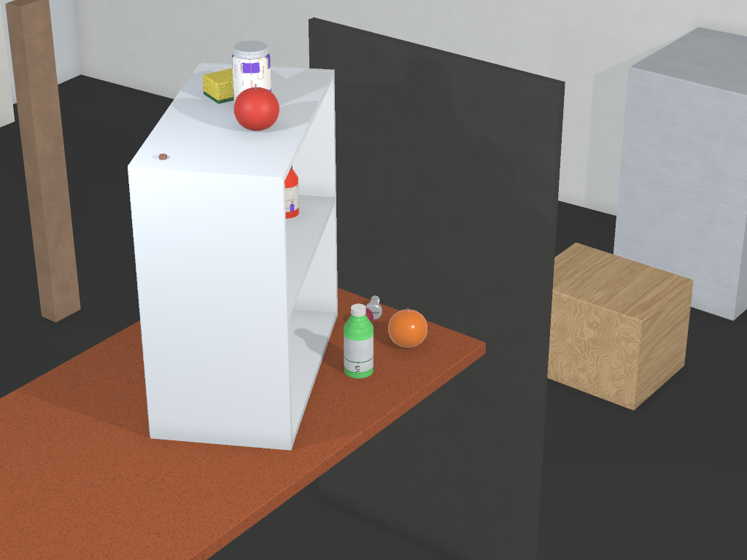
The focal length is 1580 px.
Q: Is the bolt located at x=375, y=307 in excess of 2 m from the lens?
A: Yes.
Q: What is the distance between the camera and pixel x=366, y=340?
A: 3.19 m.
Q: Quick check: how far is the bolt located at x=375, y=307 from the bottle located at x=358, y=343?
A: 0.25 m.
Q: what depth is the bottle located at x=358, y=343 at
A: 3.19 m.
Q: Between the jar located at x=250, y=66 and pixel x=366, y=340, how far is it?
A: 0.62 m.
